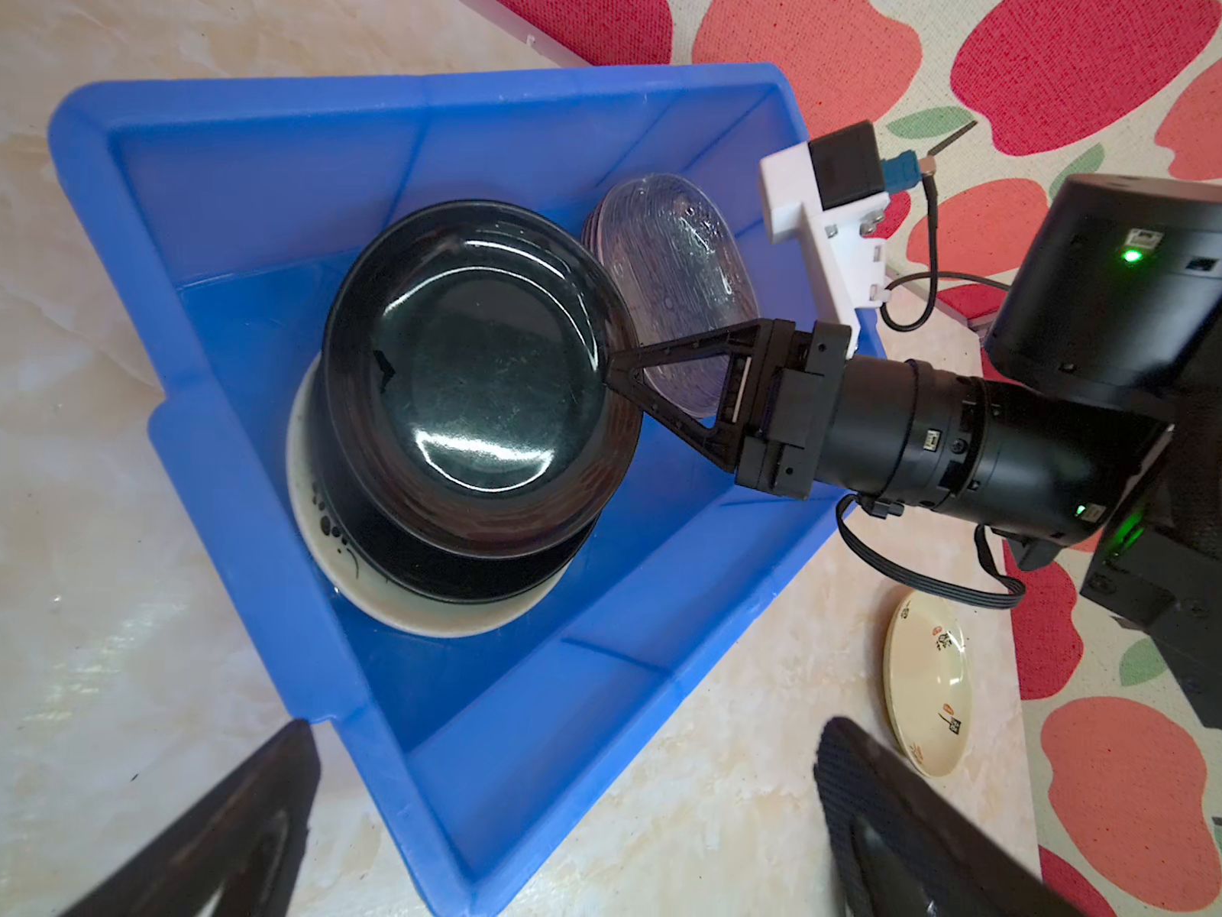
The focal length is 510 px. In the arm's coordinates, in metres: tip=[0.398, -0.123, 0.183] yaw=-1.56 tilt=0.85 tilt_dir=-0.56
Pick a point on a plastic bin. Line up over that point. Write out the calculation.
Plastic bin: at (227, 445)
Where the gripper would land: (372, 642)
Offset right in the image ≈ -0.060 m
Offset up in the image ≈ 0.061 m
Image right, in the arm's axes = (cos(yaw), sin(yaw)) = (cos(-1.56), sin(-1.56)) = (0.011, -1.000)
Image up, in the arm's axes = (-sin(yaw), cos(yaw)) = (1.000, 0.011)
Move = offset right × image right + offset up × image up = -0.060 × (0.011, -1.000) + 0.061 × (1.000, 0.011) = (0.060, 0.061) m
New position = tip + move = (0.398, -0.123) + (0.060, 0.061) = (0.458, -0.062) m
Length of the move = √(0.060² + 0.061²) = 0.086 m
Lined up before moving (within 0.02 m)? 0.086 ≥ 0.02, so no
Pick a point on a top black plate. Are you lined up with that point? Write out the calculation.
Top black plate: at (476, 380)
Where the gripper would land: (372, 642)
Offset right in the image ≈ 0.027 m
Offset up in the image ≈ 0.108 m
Image right, in the arm's axes = (cos(yaw), sin(yaw)) = (cos(-1.56), sin(-1.56)) = (0.011, -1.000)
Image up, in the arm's axes = (-sin(yaw), cos(yaw)) = (1.000, 0.011)
Move = offset right × image right + offset up × image up = 0.027 × (0.011, -1.000) + 0.108 × (1.000, 0.011) = (0.108, -0.026) m
New position = tip + move = (0.398, -0.123) + (0.108, -0.026) = (0.506, -0.149) m
Length of the move = √(0.108² + (-0.026)²) = 0.111 m
Lined up (within 0.02 m)? 0.111 ≥ 0.02, so no
